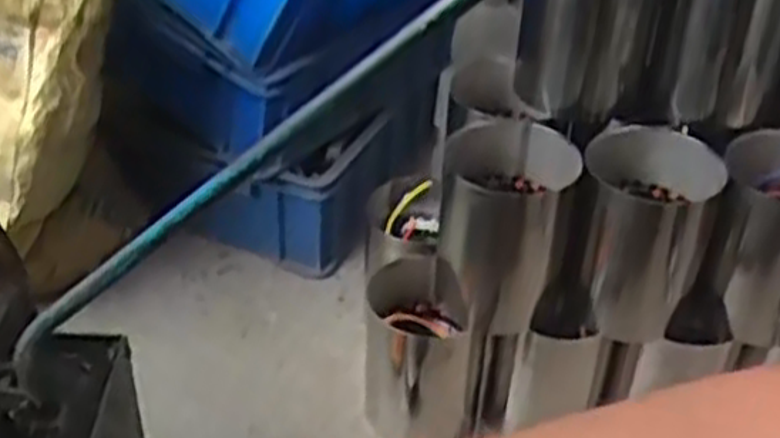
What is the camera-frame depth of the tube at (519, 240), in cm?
97.6
